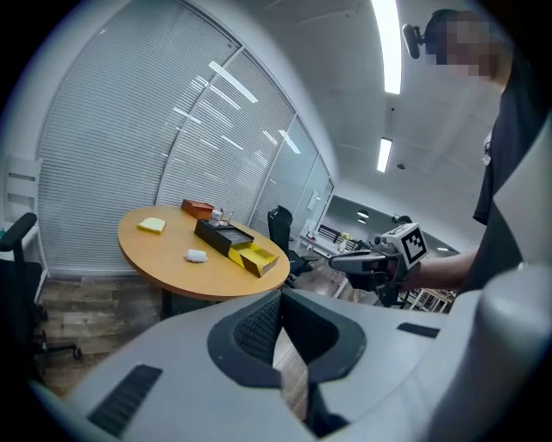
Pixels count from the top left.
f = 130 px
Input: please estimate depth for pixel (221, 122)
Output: 96.4 cm
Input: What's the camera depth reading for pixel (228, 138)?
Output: 109.7 cm
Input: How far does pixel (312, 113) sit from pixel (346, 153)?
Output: 173.2 cm
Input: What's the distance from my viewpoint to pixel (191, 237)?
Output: 57.1 cm
